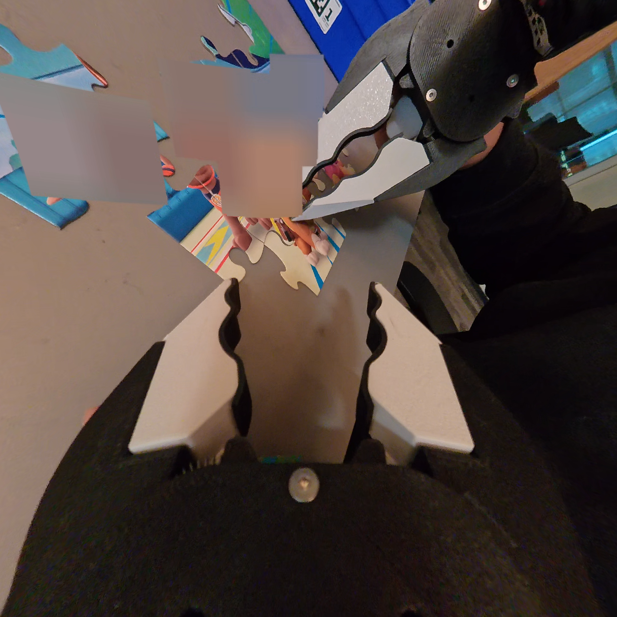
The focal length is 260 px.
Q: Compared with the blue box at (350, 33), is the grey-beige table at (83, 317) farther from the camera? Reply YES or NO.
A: NO
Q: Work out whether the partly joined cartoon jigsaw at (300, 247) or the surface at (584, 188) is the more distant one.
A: surface at (584, 188)
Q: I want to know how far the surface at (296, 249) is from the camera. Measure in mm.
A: 206
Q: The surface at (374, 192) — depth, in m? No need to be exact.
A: 0.18
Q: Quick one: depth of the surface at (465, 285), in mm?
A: 2693
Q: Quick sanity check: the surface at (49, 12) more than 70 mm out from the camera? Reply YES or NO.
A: YES
